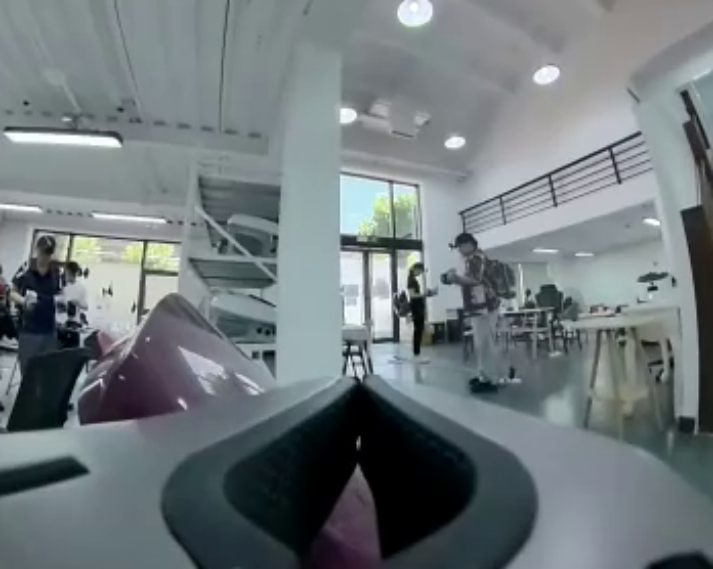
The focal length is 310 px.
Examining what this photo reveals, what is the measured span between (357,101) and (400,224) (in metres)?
3.258

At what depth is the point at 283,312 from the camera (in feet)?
4.421

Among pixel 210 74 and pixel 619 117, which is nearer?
pixel 210 74

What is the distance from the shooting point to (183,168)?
350.5cm

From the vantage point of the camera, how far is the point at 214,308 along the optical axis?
1.431 metres

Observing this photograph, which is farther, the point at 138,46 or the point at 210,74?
the point at 210,74

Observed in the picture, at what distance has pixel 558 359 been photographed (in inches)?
156.37

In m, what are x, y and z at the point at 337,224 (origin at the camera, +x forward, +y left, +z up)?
(1.402, 0.091, 0.276)

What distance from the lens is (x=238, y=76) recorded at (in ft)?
6.470

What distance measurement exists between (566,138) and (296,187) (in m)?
6.622

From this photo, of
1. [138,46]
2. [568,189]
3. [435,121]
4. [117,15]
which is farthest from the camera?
[435,121]

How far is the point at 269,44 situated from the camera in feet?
5.451

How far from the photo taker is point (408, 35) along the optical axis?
4.554m

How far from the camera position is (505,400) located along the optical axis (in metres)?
2.747

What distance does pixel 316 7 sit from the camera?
1.286 metres

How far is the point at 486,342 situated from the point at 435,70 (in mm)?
5414

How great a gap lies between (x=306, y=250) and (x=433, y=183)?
7.410 metres

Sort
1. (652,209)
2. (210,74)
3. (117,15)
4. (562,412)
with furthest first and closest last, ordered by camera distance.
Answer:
(652,209), (562,412), (210,74), (117,15)

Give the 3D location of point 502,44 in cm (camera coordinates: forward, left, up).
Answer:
(475.4, -304.1, 482.2)

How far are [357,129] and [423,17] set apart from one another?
3421mm

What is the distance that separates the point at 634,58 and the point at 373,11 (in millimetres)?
5073

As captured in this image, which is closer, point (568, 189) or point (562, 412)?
point (562, 412)

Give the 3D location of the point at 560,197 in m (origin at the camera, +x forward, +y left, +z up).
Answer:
(5.507, -4.236, 1.671)
